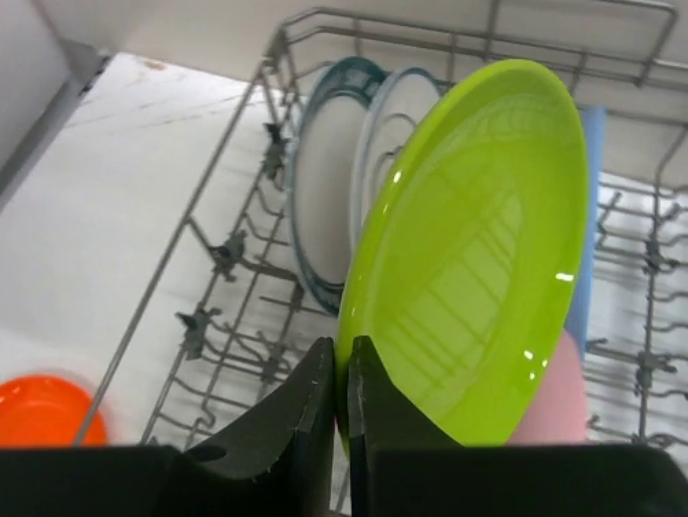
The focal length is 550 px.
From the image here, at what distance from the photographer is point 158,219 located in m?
0.582

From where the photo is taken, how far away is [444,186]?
0.171 metres

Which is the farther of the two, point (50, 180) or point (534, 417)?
point (50, 180)

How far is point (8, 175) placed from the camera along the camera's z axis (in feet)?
2.348

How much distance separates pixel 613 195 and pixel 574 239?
36.2 centimetres

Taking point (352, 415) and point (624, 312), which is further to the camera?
point (624, 312)

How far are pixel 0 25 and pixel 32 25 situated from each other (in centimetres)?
4.5

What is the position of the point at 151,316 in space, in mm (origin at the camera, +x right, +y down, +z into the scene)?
(-187, 57, 533)

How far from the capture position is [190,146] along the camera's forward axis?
2.042ft

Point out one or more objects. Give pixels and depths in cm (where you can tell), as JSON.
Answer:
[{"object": "light blue plate", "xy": [588, 248]}, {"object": "pink plate", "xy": [560, 399], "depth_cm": 25.3}, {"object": "lime-green plate", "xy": [471, 260], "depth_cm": 19.8}]

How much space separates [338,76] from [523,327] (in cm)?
23.6

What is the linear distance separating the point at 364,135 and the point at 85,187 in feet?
1.314

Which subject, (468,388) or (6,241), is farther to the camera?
(6,241)

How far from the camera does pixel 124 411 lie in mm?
493

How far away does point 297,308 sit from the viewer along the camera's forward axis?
0.500m

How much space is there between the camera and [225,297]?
0.534 m

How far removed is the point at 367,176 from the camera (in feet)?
1.148

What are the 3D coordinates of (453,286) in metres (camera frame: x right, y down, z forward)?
(0.039, 0.010, 0.194)
